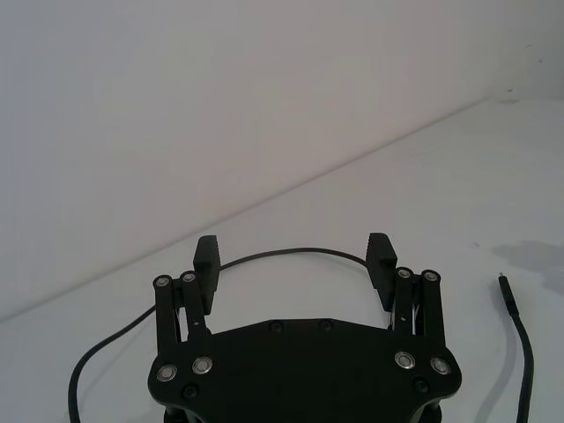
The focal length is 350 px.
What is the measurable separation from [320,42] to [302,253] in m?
0.298

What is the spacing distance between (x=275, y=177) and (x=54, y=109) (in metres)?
0.281

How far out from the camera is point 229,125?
0.449 m

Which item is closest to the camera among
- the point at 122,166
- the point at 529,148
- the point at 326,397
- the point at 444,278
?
the point at 326,397

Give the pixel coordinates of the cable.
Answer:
(263, 254)

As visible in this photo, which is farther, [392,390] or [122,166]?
[122,166]

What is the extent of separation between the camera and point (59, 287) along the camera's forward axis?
1.342ft

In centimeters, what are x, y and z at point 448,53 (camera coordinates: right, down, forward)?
(30.1, -28.8, 61.9)

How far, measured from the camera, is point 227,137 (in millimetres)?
453

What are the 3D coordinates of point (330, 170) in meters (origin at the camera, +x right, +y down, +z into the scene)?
(0.079, -0.069, 0.565)

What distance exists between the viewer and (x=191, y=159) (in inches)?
17.25

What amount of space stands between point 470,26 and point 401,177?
35.2cm

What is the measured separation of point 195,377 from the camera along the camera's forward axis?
9.8 centimetres

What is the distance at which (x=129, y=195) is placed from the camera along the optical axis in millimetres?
414

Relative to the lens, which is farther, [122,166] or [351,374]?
[122,166]

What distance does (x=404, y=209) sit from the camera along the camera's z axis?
0.431m

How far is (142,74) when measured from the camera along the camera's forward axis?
379mm
